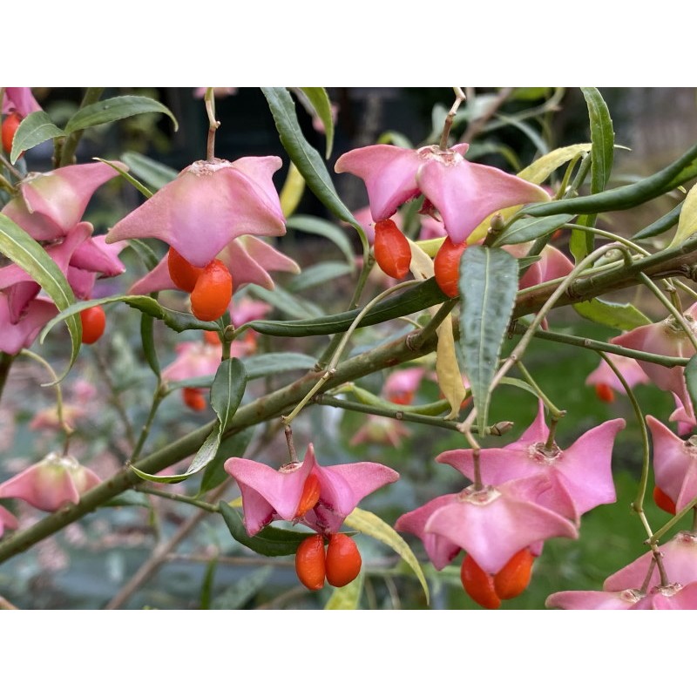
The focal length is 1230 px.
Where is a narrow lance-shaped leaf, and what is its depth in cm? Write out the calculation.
Position in the image: (485, 316)
Opposite edges: (480, 431), (489, 248)
Size in pixels = √((489 - 480)² + (431 - 248)²) = 183 px
Real size ≈ 1.9 cm
Depth = focal length · real size / size in pixels = 1230 · 1.9 / 183 = 12.8 cm
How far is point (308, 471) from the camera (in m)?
0.148
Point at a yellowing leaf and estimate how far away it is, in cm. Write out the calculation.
Position in the image: (534, 178)
Opposite edges: (467, 241), (589, 143)
Size in pixels = √((589 - 467)² + (241 - 143)²) = 156 px
Real size ≈ 2.2 cm
Depth = focal length · real size / size in pixels = 1230 · 2.2 / 156 = 17.3 cm
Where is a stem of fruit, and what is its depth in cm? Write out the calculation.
Position in the image: (645, 442)
Opposite edges: (603, 351), (652, 534)
Size in pixels = √((652 - 603)² + (534 - 351)²) = 189 px
Real size ≈ 2.4 cm
Depth = focal length · real size / size in pixels = 1230 · 2.4 / 189 = 15.6 cm
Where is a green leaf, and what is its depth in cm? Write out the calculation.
Position in the image: (346, 318)
Opposite edges: (252, 328), (445, 295)
Size in pixels = √((445 - 252)² + (328 - 295)²) = 196 px
Real size ≈ 2.4 cm
Depth = focal length · real size / size in pixels = 1230 · 2.4 / 196 = 15.1 cm
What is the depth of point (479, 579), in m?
0.138
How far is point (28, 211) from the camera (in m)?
0.164
